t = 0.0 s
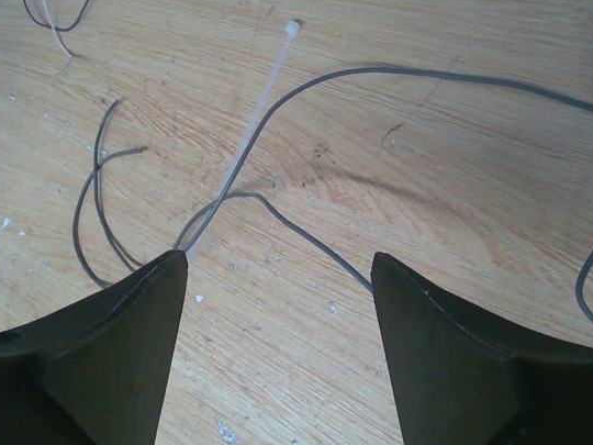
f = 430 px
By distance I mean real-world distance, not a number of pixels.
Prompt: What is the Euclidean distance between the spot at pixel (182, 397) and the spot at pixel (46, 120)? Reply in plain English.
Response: Just about 0.254 m.

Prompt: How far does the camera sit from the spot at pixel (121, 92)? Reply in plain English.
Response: The camera is 0.325 m from the spot at pixel (121, 92).

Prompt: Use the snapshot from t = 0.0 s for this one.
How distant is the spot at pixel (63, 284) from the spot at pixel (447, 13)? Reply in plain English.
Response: About 0.329 m.

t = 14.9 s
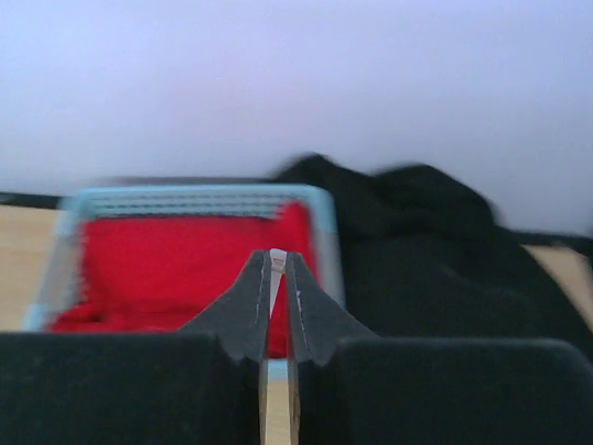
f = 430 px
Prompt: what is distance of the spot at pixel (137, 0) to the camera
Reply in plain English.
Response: It's roughly 0.373 m from the lens.

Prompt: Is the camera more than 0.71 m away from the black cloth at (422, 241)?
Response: no

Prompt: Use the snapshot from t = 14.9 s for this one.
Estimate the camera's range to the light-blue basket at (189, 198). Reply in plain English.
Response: About 0.510 m from the camera.

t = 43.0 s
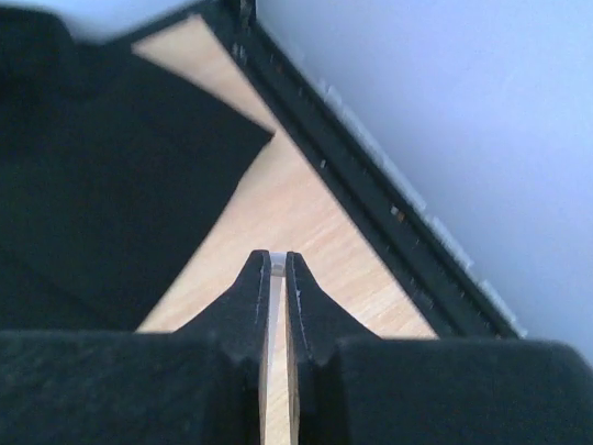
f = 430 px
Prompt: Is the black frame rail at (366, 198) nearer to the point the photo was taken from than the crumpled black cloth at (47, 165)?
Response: no

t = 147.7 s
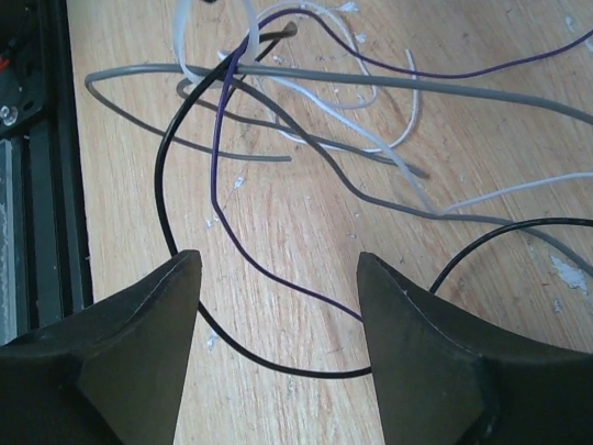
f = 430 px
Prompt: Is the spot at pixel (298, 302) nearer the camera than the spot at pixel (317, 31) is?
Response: yes

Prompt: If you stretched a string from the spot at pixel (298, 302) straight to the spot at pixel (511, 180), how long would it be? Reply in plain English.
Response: My estimate is 0.116 m.

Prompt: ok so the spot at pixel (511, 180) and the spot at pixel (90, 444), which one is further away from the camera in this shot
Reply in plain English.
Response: The spot at pixel (511, 180).

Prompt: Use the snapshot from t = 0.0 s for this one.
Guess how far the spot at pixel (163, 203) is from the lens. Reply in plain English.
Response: Looks like 0.302 m.

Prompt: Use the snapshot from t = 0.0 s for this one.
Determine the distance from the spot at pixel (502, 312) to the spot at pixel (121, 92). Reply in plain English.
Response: Estimated: 0.298 m.

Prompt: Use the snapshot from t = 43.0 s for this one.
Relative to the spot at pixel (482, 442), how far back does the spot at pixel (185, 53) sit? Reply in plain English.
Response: Approximately 0.361 m.

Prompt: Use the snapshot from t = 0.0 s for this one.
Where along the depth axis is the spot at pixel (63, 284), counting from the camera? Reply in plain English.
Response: About 0.337 m.

